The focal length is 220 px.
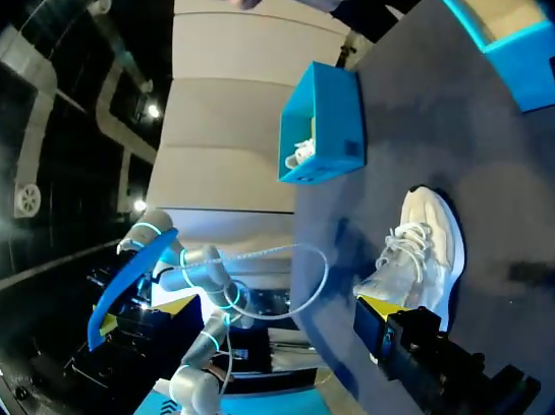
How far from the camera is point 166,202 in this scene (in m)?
1.78

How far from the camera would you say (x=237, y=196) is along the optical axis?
1.95 meters

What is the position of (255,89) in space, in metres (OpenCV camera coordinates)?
(-0.250, -1.334, 2.134)

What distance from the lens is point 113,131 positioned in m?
3.65

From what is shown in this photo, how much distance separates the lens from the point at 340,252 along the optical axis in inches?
24.00

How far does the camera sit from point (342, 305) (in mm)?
557

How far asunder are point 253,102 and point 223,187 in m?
1.01

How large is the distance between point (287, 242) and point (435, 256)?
6.508 feet

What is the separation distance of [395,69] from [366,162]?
25.2 centimetres

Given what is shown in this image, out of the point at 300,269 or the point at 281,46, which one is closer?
the point at 300,269

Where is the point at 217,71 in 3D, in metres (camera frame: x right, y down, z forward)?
(-0.657, -1.508, 1.953)

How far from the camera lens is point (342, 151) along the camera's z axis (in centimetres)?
49.0

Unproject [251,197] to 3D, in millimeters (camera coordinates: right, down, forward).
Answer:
(-244, -90, 1973)

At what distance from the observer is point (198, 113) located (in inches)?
79.22

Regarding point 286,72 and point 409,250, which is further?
point 286,72

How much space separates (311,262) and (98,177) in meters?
4.88

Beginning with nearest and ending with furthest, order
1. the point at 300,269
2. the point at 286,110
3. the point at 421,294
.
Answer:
the point at 421,294 < the point at 286,110 < the point at 300,269

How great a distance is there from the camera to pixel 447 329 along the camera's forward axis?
217 millimetres

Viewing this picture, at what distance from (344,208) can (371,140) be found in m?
0.21

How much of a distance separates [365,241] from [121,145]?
561.6 centimetres

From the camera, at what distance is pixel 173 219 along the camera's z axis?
1.84m

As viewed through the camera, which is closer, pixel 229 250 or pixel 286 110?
pixel 286 110

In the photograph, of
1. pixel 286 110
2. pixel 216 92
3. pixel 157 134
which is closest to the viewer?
pixel 286 110
